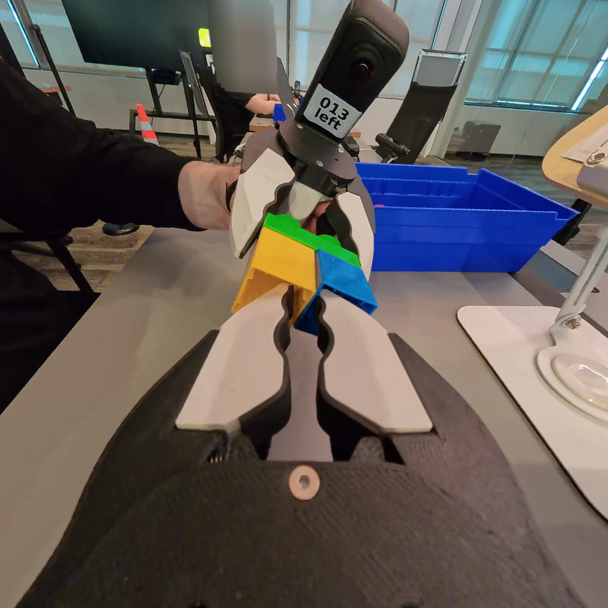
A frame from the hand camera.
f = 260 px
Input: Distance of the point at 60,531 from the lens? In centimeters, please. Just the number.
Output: 15.1
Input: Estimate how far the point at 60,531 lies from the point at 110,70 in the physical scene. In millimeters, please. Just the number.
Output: 5611
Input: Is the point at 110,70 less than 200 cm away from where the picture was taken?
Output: no
